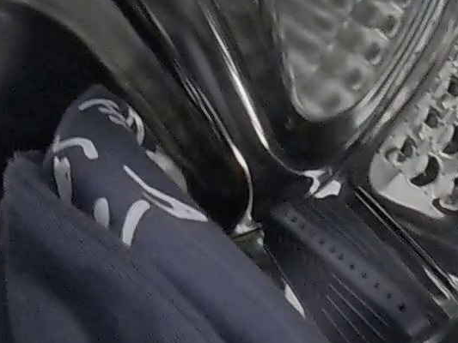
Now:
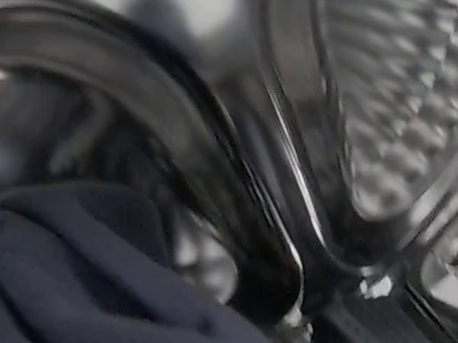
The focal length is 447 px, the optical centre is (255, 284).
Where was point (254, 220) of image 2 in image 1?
[201, 133]
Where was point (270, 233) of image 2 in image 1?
[217, 144]
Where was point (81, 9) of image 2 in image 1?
out of view
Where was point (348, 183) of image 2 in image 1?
[287, 86]
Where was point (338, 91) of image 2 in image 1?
out of view
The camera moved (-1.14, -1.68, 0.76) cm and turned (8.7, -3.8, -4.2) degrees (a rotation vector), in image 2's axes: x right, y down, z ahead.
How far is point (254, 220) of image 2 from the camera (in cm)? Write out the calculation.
Match in image 1: (201, 133)
Lens distortion: too large to triangulate
Estimated depth ~ 26.9 cm
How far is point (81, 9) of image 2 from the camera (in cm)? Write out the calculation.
Match in image 1: out of view, so can't triangulate
Estimated depth ~ 18.1 cm
